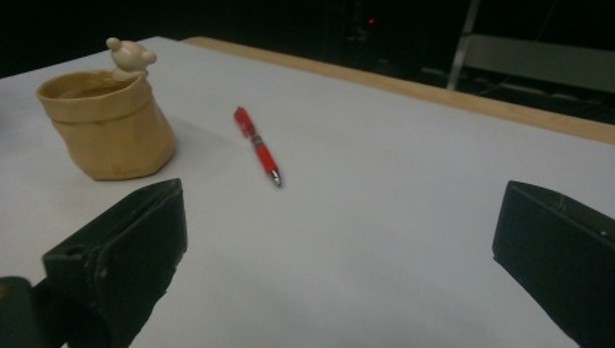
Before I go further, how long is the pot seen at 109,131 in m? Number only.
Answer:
0.104
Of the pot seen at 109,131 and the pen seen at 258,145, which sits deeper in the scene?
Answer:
pen
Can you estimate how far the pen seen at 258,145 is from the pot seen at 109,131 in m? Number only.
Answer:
0.121
